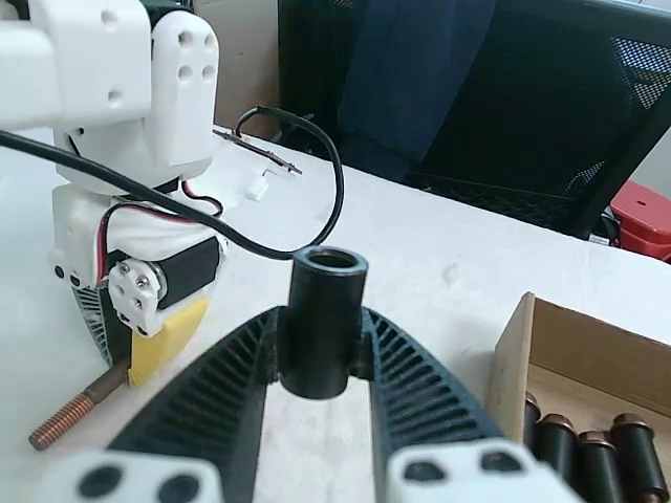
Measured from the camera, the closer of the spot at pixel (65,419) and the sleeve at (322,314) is the sleeve at (322,314).
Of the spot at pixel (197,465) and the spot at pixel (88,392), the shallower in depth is the spot at pixel (197,465).
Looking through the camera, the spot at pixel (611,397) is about two hundred ninety millimetres away.
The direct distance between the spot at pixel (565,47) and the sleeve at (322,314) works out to four hundred eighty-three millimetres.
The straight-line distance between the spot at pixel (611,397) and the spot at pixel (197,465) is two hundred ninety millimetres.
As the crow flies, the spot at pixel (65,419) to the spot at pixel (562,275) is three hundred sixty-two millimetres.
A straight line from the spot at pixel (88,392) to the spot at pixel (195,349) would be sixty millimetres long.
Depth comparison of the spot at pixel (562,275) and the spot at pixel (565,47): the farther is the spot at pixel (565,47).
